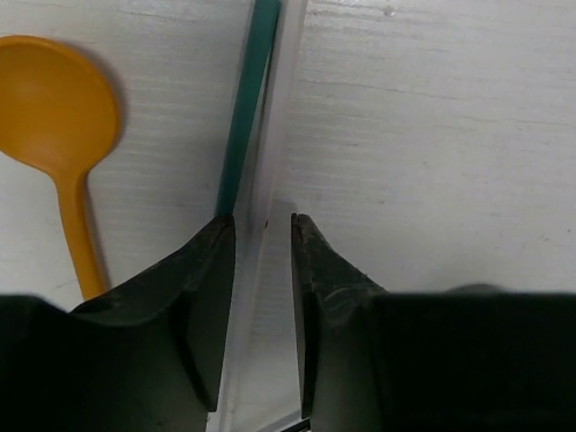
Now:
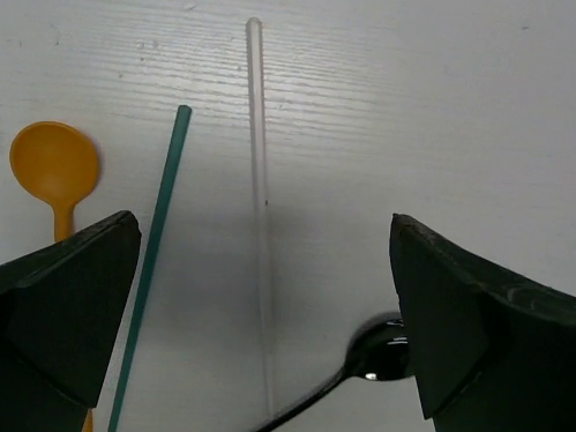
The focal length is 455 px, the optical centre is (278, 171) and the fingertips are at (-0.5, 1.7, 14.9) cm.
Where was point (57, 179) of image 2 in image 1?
[51, 135]
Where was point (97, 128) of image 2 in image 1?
[108, 40]
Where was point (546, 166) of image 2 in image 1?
out of view
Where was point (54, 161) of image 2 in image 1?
[41, 106]
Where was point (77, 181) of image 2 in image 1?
[86, 137]
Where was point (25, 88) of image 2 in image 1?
out of view
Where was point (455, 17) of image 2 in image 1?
out of view
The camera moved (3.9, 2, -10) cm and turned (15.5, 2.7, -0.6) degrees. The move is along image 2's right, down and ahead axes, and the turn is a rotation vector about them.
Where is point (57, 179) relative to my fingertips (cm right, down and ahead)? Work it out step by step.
In image 1: (51, 135)
Lens distortion: small
With the camera's turn undone = (51, 135) rotated by (-15.5, -2.7, 0.6) degrees = (20, 257)
Parallax in y = 257 - 179 = 78 px
Pixels from centre = 257 - 171 = 86 px
Depth = (focal length × move down - pixels from centre × move ahead) / parallax = (455 × 2 - 86 × (-10)) / 78 = (910 - (-860)) / 78 = 1770 / 78 = 22.7 cm
Right of the camera ≈ -11.2 cm
Down from the camera ≈ 0.4 cm
From the fingertips = (right, down, depth) - fingertips = (-11.2, 0.4, 22.7) - (-0.5, 1.7, 14.9) = (-10.7, -1.3, 7.8) cm
Between the fingers? no
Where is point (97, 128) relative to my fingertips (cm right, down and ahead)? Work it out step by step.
In image 1: (108, 40)
Lens distortion: small
With the camera's turn undone = (108, 40) rotated by (-15.5, -2.7, 0.6) degrees = (91, 164)
Parallax in y = 164 - 128 = 36 px
Pixels from centre = 164 - 171 = -7 px
Depth = (focal length × move down - pixels from centre × move ahead) / parallax = (455 × 2 - (-7) × (-10)) / 36 = (910 - 70) / 36 = 840 / 36 = 23.3 cm
Right of the camera = (x - centre x) × depth / focal length = (97 - 278) × 23.3 / 455 = -9.3 cm
Down from the camera = (y - centre y) × depth / focal length = (128 - 171) × 23.3 / 455 = -2.2 cm
From the fingertips = (right, down, depth) - fingertips = (-9.3, -2.2, 23.3) - (-0.5, 1.7, 14.9) = (-8.8, -3.9, 8.4) cm
Between the fingers? no
